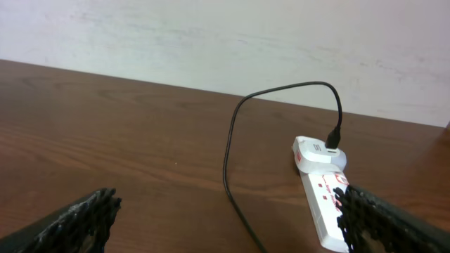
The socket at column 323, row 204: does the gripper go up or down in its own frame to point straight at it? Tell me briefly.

Shift down.

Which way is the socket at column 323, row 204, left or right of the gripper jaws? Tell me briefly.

Right!

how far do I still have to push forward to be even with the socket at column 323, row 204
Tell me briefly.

It's 14.9 cm.

